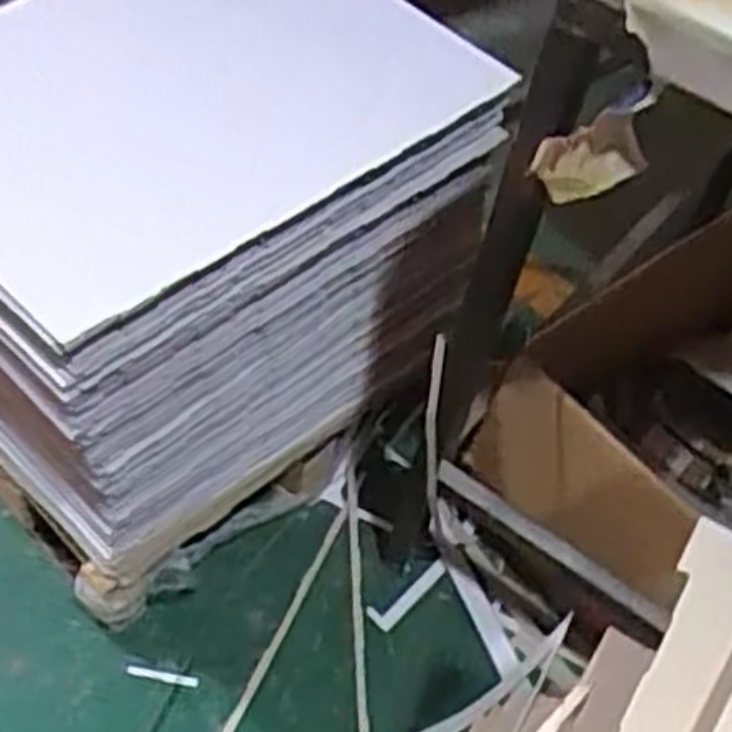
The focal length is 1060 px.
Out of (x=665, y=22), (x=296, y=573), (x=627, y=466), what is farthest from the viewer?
(x=296, y=573)

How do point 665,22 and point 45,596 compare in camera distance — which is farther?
point 45,596

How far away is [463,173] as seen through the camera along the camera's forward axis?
1.350 metres

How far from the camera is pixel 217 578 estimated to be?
60.07 inches

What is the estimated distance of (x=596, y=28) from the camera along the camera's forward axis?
0.866 metres

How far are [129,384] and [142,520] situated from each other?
0.271 meters

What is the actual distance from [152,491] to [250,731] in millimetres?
367

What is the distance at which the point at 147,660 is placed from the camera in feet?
4.560

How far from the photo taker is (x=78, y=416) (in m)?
1.069

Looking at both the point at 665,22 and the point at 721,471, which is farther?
the point at 721,471

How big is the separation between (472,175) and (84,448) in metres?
0.602

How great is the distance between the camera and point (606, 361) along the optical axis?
1703mm

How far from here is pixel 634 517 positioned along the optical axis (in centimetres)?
134.6

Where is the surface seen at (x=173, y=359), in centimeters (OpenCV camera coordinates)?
(-21.4, -0.7, 116.8)

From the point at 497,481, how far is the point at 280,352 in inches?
13.99

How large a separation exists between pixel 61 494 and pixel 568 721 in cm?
75.7

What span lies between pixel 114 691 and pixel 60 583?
0.165m

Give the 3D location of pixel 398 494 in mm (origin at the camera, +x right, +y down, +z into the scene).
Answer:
(52, 204, 1673)

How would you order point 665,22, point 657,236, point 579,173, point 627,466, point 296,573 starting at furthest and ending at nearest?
point 657,236
point 296,573
point 627,466
point 579,173
point 665,22

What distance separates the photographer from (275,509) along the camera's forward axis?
5.193ft

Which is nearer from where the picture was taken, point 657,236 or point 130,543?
point 130,543

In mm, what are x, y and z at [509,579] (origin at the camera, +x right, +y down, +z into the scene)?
(208, 312, 1534)

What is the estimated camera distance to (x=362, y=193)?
122.4 centimetres
